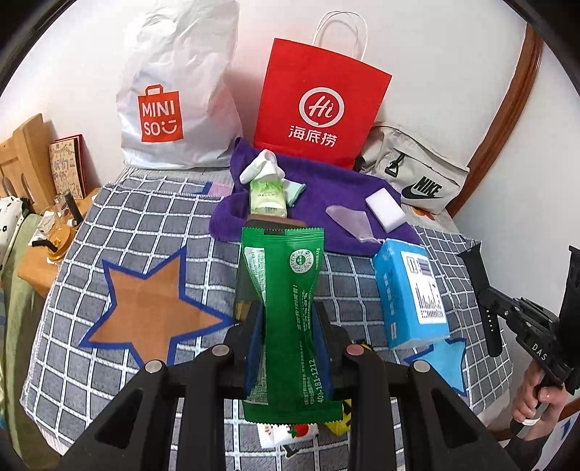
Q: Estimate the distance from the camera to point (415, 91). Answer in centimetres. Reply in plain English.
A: The estimated depth of point (415, 91) from the camera is 39 cm.
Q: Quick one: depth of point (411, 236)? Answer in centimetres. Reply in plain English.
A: The distance between the lens and point (411, 236) is 38 cm.
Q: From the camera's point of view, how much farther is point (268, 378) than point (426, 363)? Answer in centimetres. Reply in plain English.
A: The depth offset of point (268, 378) relative to point (426, 363) is 4 cm.
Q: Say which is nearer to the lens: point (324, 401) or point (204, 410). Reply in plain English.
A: When point (324, 401) and point (204, 410) are compared by distance to the camera, the closer is point (204, 410).
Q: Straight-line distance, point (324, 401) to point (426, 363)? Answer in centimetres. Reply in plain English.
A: Straight-line distance, point (324, 401) to point (426, 363): 6 cm.
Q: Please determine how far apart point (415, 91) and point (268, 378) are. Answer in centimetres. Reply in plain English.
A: Straight-line distance, point (415, 91) to point (268, 378): 66 cm.
